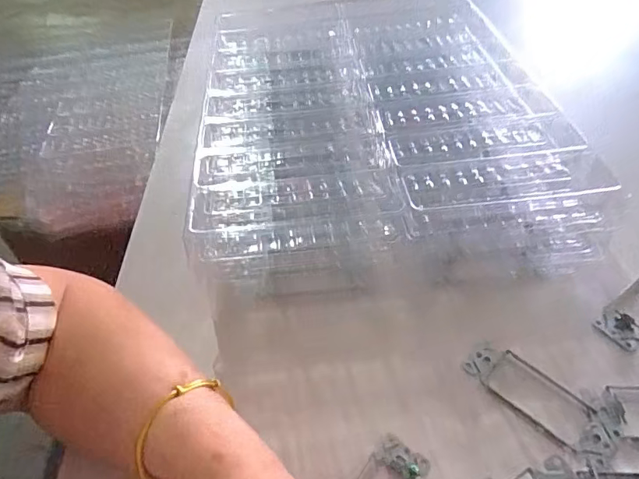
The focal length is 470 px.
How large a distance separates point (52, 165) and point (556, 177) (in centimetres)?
66.5

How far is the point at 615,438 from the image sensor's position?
0.328 metres

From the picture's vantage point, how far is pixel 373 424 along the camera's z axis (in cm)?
34.2

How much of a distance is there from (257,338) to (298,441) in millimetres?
93

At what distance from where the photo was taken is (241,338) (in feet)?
1.309

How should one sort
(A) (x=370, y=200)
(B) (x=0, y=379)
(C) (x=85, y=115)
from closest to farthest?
(B) (x=0, y=379) → (A) (x=370, y=200) → (C) (x=85, y=115)

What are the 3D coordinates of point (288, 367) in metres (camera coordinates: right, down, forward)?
(-0.025, 0.102, 0.379)

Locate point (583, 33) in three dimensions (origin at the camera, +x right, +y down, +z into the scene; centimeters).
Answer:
(62.3, -48.8, 108.8)

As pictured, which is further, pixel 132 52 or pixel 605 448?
pixel 132 52

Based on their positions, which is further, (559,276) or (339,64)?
(339,64)

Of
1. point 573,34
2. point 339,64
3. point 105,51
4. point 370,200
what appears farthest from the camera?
point 573,34

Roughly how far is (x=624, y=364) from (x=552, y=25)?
96.6 centimetres

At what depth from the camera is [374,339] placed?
0.392 meters

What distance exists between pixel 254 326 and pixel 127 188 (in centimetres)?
41.7

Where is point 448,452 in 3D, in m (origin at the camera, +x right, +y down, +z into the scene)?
(0.089, 0.146, 0.330)

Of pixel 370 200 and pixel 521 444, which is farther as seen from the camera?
pixel 370 200

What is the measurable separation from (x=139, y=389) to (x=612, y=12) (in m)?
1.242

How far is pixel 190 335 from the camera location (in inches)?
15.91

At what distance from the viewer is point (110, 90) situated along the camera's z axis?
790mm

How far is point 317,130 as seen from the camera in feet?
1.649

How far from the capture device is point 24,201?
700 mm

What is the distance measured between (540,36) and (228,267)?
1.036 metres

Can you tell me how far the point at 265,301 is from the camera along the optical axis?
0.421m
